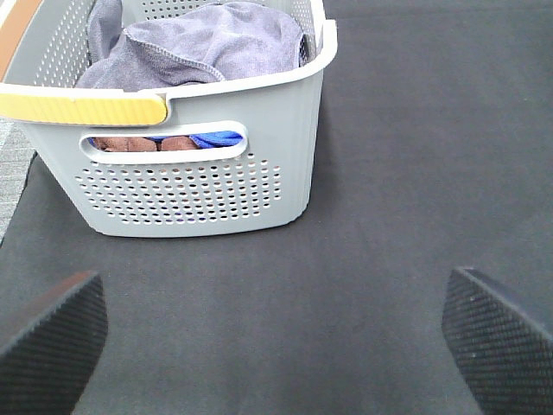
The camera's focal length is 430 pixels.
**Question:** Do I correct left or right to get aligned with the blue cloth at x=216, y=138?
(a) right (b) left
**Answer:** b

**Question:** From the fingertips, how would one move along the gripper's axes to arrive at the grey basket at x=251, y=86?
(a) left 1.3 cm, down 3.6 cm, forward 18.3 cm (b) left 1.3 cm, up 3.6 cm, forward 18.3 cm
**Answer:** b

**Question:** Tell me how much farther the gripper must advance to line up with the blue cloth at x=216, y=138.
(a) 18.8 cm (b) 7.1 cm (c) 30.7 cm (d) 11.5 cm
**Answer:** c

